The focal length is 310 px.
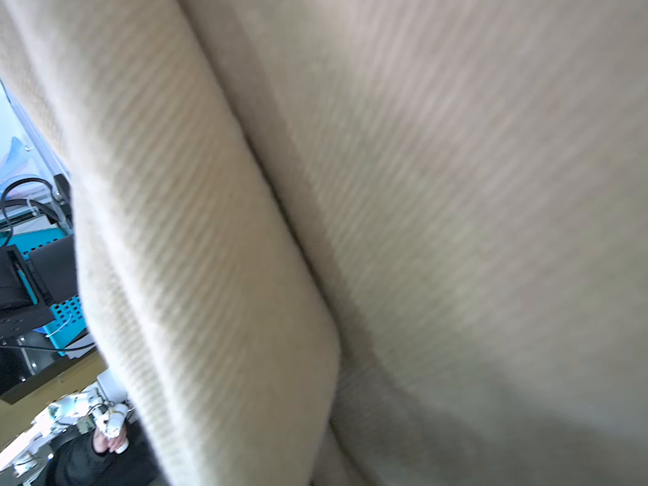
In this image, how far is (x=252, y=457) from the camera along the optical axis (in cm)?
5.7

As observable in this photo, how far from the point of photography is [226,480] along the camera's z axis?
0.180ft

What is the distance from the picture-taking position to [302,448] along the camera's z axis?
0.206ft

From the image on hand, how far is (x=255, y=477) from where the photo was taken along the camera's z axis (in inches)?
2.23
